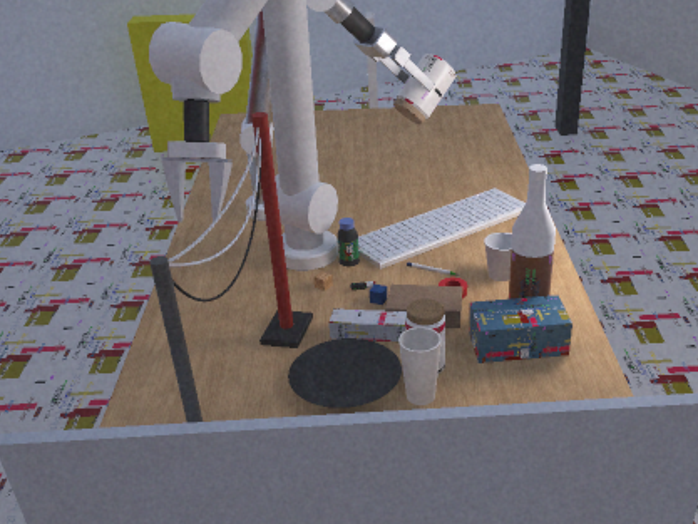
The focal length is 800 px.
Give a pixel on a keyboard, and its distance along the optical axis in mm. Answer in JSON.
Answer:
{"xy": [437, 228], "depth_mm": 1783}

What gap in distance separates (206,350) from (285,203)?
352 millimetres

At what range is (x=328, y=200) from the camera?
65.36 inches

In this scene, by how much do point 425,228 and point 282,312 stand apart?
18.30 inches

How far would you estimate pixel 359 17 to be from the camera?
1.666 meters

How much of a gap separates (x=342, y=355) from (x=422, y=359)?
0.220 m

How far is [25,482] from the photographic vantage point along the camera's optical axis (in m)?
1.009

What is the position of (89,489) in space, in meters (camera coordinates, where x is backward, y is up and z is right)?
(-1.016, -0.284, -0.322)

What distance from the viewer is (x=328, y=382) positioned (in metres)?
1.349

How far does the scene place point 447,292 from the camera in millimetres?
1509

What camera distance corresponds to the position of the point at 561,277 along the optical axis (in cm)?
160.3

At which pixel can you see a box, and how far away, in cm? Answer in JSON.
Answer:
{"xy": [367, 325], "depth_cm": 143.6}

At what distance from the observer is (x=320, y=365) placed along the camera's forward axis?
139.1cm

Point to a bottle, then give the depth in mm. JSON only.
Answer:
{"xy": [347, 243], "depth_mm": 1663}

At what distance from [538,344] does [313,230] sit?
52.7cm

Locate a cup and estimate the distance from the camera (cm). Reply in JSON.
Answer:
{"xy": [499, 255], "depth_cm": 156.3}

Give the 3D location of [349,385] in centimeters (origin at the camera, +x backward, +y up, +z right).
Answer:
(-133.8, -20.8, 0.1)

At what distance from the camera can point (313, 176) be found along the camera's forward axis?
64.02 inches
